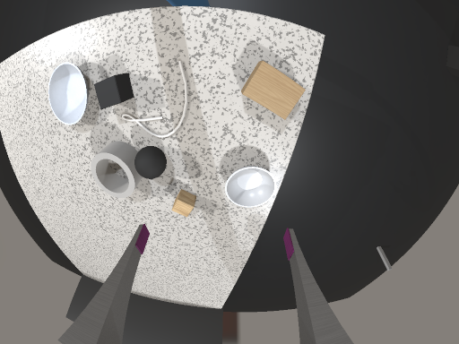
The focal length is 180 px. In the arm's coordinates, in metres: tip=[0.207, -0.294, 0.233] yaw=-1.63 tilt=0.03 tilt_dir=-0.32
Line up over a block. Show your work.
Block: pixel (272, 90)
Going straight down, the gripper lands at: (224, 121)
Error right in the image ≈ 0.065 m
Error up in the image ≈ 0.057 m
Image right, in the arm's axes = (cos(yaw), sin(yaw)) = (cos(-1.63), sin(-1.63)) = (-0.059, -0.998)
Image up, in the arm's axes = (-sin(yaw), cos(yaw)) = (0.998, -0.059)
Move = error right × image right + error up × image up = 0.065 × (-0.059, -0.998) + 0.057 × (0.998, -0.059) = (0.053, -0.068) m
Goal = tip + move = (0.207, -0.294) + (0.053, -0.068) = (0.260, -0.362) m
Distance to move = √(0.053² + (-0.068)²) = 0.086 m
Lined up before moving (within 0.02 m)? 0.086 ≥ 0.02, so no
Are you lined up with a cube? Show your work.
Cube: pixel (114, 90)
Going straight down, the gripper lands at: (224, 121)
Error right in the image ≈ -0.158 m
Error up in the image ≈ 0.070 m
Image right, in the arm's axes = (cos(yaw), sin(yaw)) = (cos(-1.63), sin(-1.63)) = (-0.059, -0.998)
Image up, in the arm's axes = (-sin(yaw), cos(yaw)) = (0.998, -0.059)
Move = error right × image right + error up × image up = -0.158 × (-0.059, -0.998) + 0.070 × (0.998, -0.059) = (0.079, 0.154) m
Goal = tip + move = (0.207, -0.294) + (0.079, 0.154) = (0.286, -0.140) m
Distance to move = √(0.079² + 0.154²) = 0.173 m
Lined up (within 0.02 m)? 0.173 ≥ 0.02, so no
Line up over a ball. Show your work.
Ball: pixel (150, 162)
Going straight down, the gripper lands at: (224, 121)
Error right in the image ≈ -0.115 m
Error up in the image ≈ -0.047 m
Image right, in the arm's axes = (cos(yaw), sin(yaw)) = (cos(-1.63), sin(-1.63)) = (-0.059, -0.998)
Image up, in the arm's axes = (-sin(yaw), cos(yaw)) = (0.998, -0.059)
Move = error right × image right + error up × image up = -0.115 × (-0.059, -0.998) + (-0.047) × (0.998, -0.059) = (-0.040, 0.118) m
Goal = tip + move = (0.207, -0.294) + (-0.040, 0.118) = (0.167, -0.176) m
Distance to move = √((-0.040)² + 0.118²) = 0.125 m
Lined up before moving (within 0.02 m)? 0.125 ≥ 0.02, so no
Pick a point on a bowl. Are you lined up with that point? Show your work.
Bowl: pixel (250, 186)
Going straight down, the gripper lands at: (224, 121)
Error right in the image ≈ 0.049 m
Error up in the image ≈ -0.127 m
Image right, in the arm's axes = (cos(yaw), sin(yaw)) = (cos(-1.63), sin(-1.63)) = (-0.059, -0.998)
Image up, in the arm's axes = (-sin(yaw), cos(yaw)) = (0.998, -0.059)
Move = error right × image right + error up × image up = 0.049 × (-0.059, -0.998) + (-0.127) × (0.998, -0.059) = (-0.130, -0.041) m
Goal = tip + move = (0.207, -0.294) + (-0.130, -0.041) = (0.077, -0.335) m
Distance to move = √((-0.130)² + (-0.041)²) = 0.136 m
Lined up (within 0.02 m)? 0.136 ≥ 0.02, so no
